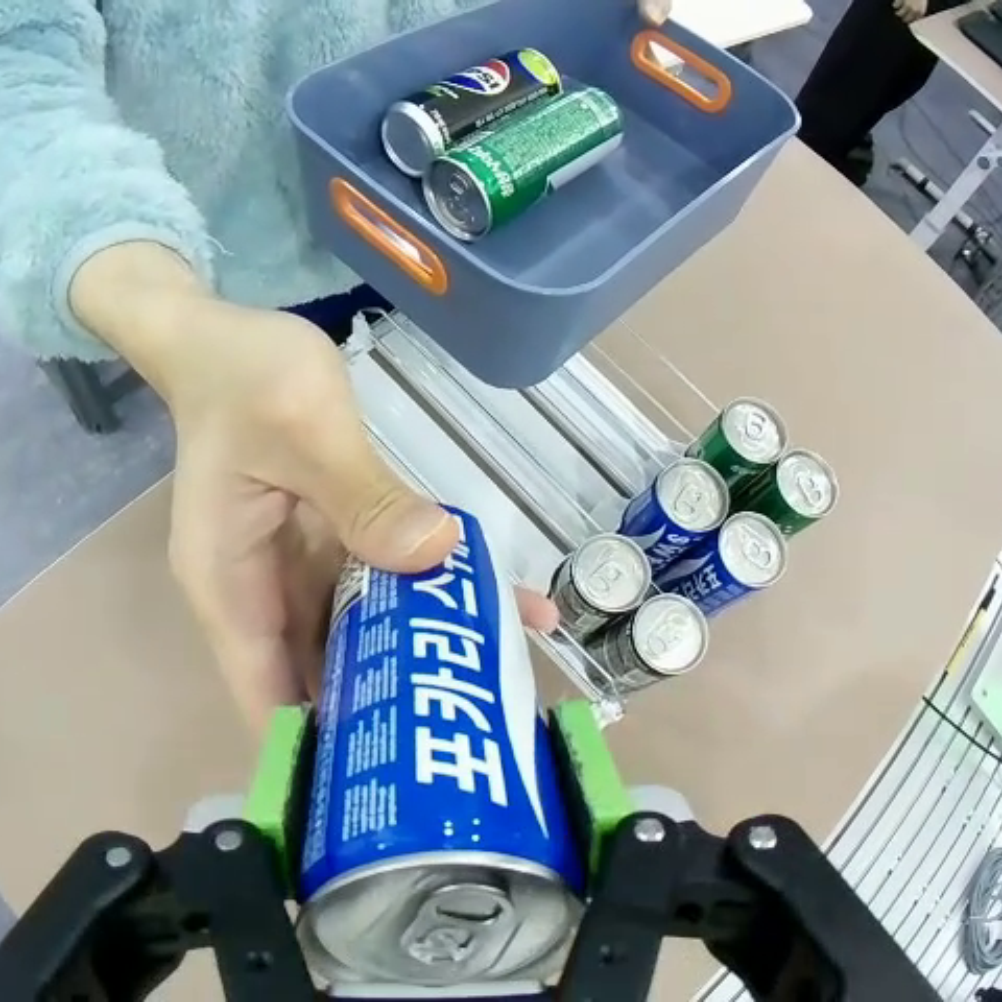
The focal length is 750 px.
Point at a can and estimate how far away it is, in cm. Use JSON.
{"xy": [441, 871], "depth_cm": 9.6}
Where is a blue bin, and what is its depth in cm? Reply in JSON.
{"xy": [520, 297], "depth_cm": 31.5}
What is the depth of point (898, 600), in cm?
61.6
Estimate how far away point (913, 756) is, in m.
0.699
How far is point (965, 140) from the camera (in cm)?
243.0
